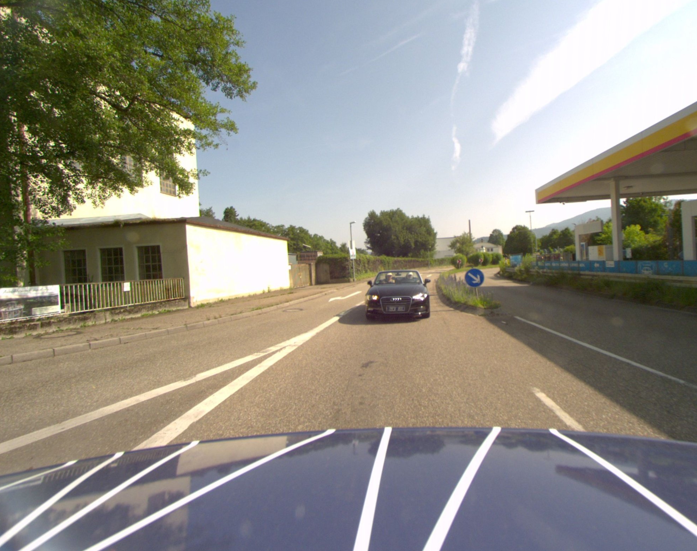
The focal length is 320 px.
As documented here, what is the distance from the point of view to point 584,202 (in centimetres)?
1703

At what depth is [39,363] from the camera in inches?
262

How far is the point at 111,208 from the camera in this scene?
17.8 meters

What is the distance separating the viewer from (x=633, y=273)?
11160 millimetres

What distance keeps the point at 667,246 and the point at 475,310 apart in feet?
97.1

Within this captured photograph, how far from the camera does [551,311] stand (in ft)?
29.4

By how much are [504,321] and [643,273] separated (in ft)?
24.8

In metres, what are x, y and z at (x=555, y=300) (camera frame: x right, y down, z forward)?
(7.80, 0.96, 11.17)

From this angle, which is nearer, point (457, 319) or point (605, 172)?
point (457, 319)

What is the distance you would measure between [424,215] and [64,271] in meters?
62.2

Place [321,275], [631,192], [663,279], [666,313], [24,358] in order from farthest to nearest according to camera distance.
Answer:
[321,275], [631,192], [663,279], [666,313], [24,358]

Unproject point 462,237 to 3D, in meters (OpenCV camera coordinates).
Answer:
(17.12, -5.60, 45.74)

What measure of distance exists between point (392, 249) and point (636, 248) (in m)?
41.9

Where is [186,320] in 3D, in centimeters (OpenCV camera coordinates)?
(-485, 137, 1064)

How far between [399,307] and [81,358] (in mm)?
6776

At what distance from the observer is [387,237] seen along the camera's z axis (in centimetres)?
6594

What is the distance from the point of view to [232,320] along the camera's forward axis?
10474mm

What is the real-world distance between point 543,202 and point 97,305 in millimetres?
21780

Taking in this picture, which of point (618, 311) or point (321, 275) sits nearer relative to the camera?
point (618, 311)

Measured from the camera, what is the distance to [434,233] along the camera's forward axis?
68.7m

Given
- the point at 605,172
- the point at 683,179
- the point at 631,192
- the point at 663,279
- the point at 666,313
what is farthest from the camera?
the point at 631,192

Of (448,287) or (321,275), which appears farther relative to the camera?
(321,275)

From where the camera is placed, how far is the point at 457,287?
12.3 meters
